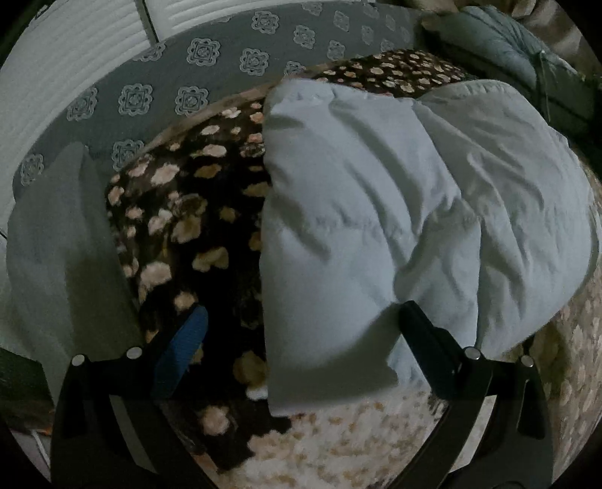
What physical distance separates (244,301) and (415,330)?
0.552 feet

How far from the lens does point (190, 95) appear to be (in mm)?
444

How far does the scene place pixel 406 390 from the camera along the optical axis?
0.09 meters

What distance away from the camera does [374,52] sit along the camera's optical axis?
60.3 centimetres

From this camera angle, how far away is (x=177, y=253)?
254 millimetres

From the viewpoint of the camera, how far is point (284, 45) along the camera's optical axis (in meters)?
0.48

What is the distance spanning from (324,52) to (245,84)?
28.3 centimetres

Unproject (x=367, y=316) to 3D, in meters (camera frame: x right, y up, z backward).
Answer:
(0.032, -0.034, -0.100)

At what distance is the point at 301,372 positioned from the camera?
0.09 meters

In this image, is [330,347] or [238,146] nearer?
[330,347]

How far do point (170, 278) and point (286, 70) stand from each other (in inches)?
24.04

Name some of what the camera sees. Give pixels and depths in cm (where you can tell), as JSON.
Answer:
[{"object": "dark floral blanket", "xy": [188, 226], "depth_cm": 27.4}, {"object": "pale blue padded garment", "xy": [376, 226]}, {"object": "grey cloth", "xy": [64, 245]}]

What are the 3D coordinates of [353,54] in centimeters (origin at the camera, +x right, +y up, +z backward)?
(19.0, 63.6, -58.2)

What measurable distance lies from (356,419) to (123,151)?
0.64 m

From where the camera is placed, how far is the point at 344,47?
0.56 meters

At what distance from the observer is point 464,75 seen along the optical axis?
51.7 centimetres

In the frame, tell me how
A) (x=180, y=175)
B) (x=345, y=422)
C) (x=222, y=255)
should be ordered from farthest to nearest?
1. (x=180, y=175)
2. (x=222, y=255)
3. (x=345, y=422)

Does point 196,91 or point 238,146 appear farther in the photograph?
point 196,91
